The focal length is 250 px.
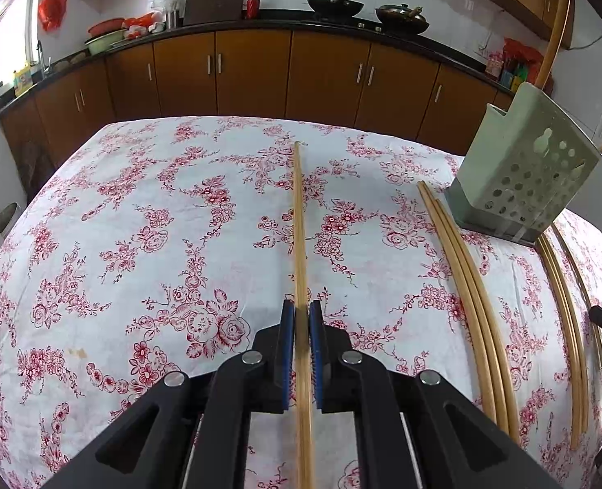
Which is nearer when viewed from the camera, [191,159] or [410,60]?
[191,159]

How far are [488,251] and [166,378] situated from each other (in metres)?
0.237

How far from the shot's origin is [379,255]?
0.525 ft

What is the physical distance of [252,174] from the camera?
0.199 metres

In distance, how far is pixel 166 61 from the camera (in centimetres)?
92.0

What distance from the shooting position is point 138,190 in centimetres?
17.7

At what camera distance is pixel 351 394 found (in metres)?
0.068

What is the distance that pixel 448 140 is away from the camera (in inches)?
47.60

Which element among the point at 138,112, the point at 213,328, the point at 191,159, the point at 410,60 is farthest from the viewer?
the point at 138,112

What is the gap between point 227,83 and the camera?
1061mm

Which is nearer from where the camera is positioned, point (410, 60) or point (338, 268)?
point (338, 268)

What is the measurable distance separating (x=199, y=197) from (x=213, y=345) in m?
0.112

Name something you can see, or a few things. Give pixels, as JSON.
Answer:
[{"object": "pale green perforated utensil holder", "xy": [523, 160]}]

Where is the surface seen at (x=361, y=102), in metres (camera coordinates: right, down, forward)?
(0.308, -0.730, 1.117)

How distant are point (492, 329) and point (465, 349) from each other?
3.0 cm

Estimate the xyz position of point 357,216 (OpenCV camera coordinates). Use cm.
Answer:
(4.1, -2.0, 18.0)

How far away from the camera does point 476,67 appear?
115.6cm

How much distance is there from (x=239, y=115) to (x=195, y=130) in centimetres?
114.6
